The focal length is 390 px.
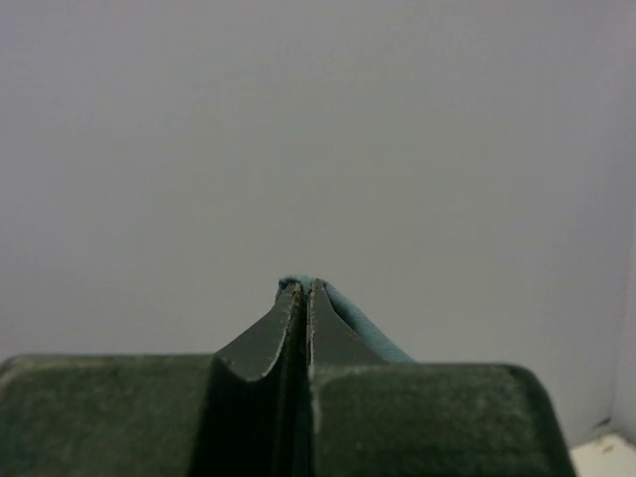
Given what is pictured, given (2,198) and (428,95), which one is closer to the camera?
(2,198)

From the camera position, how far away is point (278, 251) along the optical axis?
0.568 m

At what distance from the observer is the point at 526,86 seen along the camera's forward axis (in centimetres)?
61.4

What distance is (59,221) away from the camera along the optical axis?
0.478 m

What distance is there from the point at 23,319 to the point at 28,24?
0.353 meters

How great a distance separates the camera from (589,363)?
83.3cm

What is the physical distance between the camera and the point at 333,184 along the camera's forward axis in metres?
0.565

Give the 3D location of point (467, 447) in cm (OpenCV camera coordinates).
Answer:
(1.1, 1.6, 2.9)

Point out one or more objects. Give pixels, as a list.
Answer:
- shirt [358,323]

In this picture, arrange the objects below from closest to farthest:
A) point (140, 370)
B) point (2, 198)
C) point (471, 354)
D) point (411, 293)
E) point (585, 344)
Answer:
1. point (140, 370)
2. point (2, 198)
3. point (411, 293)
4. point (471, 354)
5. point (585, 344)

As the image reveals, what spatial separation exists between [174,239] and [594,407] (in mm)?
974

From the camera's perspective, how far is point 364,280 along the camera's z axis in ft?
2.034

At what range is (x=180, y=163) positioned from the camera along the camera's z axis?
500 millimetres

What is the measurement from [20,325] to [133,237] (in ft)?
0.602

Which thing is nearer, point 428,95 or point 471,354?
point 428,95

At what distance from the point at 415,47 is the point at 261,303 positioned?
1.423 feet

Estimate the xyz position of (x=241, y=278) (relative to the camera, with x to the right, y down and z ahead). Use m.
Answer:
(-0.120, 0.054, 0.562)

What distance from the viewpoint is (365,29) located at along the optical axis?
52.3 cm
